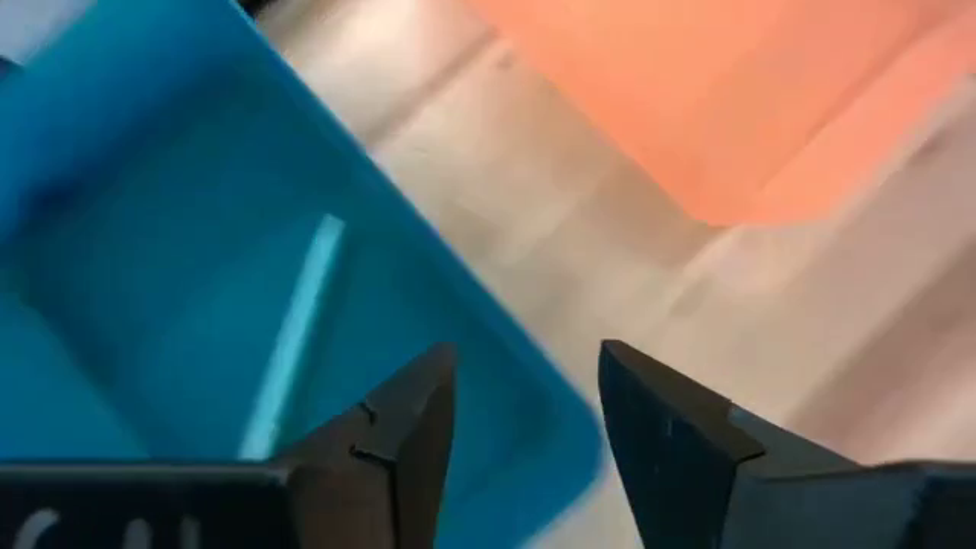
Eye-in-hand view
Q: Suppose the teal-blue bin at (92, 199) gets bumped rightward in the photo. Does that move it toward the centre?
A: Yes.
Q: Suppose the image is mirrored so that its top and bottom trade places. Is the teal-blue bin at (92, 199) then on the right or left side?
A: Left.
